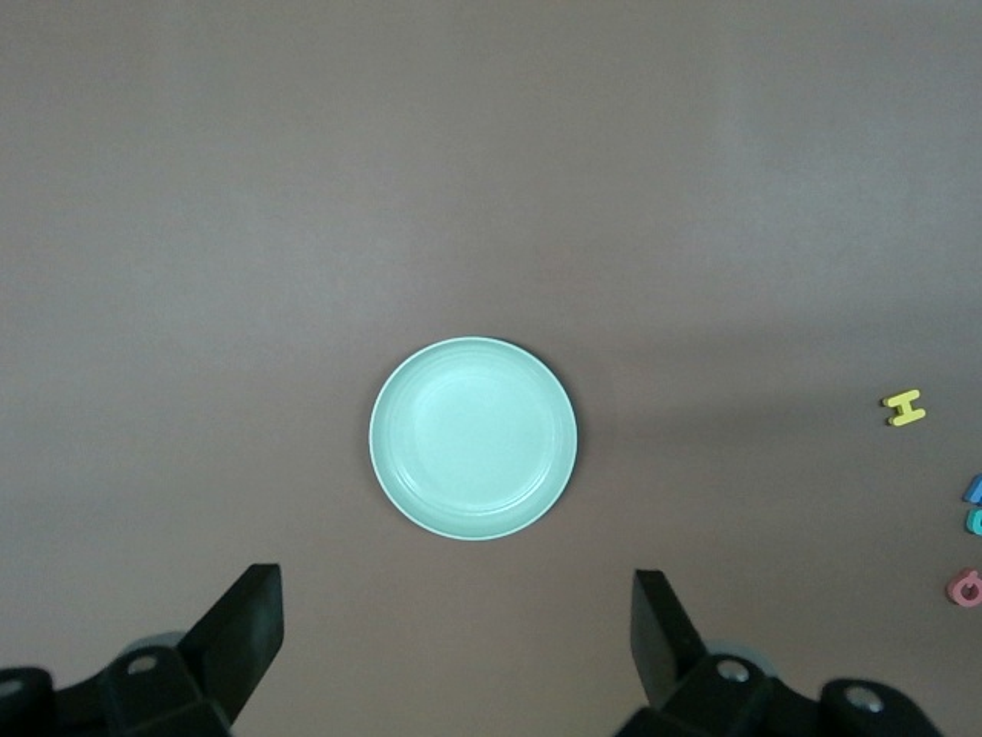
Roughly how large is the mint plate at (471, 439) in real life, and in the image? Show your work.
Real size ≈ 20.3 cm
Opposite edges: (369, 438), (577, 438)
Size in the image = 577 − 369 = 208 px
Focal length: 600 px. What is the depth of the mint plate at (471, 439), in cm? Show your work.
Depth = focal length × real size / size in the image = 600 × 20.3 / 208 = 58.6 cm
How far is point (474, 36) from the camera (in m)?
0.549
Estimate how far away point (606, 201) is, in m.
0.567
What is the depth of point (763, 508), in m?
0.602
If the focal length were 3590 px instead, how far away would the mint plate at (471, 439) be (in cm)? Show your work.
Depth = focal length × real size / size in the image = 3590 × 20.3 / 208 = 350.4 cm
